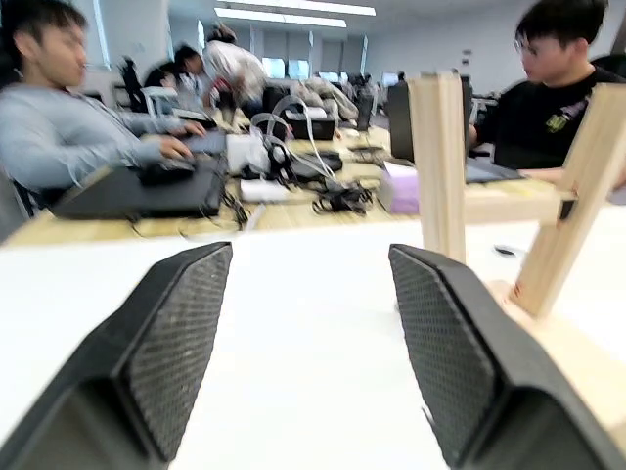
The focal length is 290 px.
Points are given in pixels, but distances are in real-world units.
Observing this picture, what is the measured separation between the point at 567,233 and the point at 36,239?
0.67m

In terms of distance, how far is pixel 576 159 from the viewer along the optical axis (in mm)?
255

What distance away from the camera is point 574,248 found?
272mm

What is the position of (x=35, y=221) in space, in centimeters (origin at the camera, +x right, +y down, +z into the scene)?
(-46.6, -3.5, 49.6)

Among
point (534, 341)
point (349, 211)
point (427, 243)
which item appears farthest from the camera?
point (349, 211)

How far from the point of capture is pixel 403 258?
0.09 metres

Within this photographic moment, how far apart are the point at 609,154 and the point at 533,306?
161 mm

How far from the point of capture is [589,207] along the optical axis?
0.25 meters

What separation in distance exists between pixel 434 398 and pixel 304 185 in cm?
68.0

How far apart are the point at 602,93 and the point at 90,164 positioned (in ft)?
3.05

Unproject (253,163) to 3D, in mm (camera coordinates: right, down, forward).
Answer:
(-134, -181, 671)

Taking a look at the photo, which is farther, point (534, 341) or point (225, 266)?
point (225, 266)

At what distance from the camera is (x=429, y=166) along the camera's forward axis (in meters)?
0.21

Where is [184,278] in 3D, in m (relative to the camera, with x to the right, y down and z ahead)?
(-0.030, 0.008, 0.070)

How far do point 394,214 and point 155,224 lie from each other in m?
0.44

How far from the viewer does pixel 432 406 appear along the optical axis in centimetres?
7.0

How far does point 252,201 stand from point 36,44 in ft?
2.59

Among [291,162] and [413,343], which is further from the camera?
[291,162]

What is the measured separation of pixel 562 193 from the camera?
0.861 feet

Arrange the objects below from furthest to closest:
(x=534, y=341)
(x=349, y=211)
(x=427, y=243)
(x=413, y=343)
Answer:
(x=349, y=211)
(x=427, y=243)
(x=413, y=343)
(x=534, y=341)

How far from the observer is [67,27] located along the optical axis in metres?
0.80

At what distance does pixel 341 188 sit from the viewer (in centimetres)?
64.5

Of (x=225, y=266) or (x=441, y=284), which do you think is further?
(x=225, y=266)
